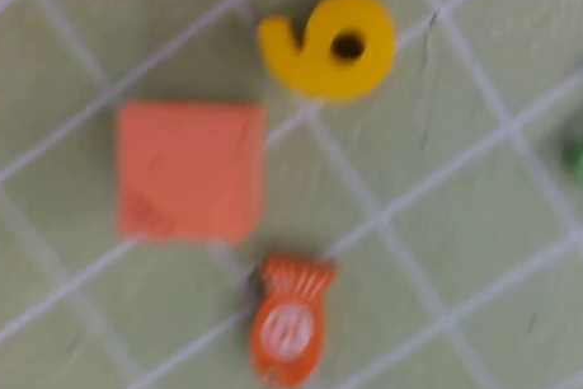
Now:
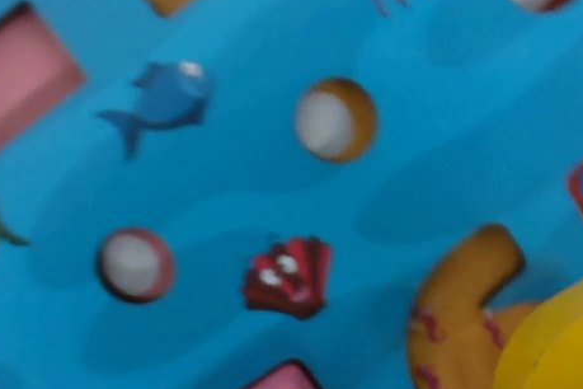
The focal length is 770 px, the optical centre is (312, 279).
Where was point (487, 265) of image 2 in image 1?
out of view
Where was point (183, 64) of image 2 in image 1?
out of view
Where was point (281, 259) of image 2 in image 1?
out of view
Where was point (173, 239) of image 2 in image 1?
out of view
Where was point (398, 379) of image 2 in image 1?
out of view
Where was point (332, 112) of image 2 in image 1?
out of view
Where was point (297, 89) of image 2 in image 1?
out of view
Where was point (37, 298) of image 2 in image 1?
out of view
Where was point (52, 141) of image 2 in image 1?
out of view
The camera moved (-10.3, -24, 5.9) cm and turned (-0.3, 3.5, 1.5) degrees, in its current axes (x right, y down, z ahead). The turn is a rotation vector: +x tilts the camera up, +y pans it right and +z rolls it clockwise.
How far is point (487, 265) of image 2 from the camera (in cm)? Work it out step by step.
In image 1: out of view, so can't triangulate
Depth ≈ 11.9 cm
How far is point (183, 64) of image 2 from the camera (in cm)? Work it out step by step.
In image 1: out of view, so can't triangulate
Depth ≈ 11.1 cm
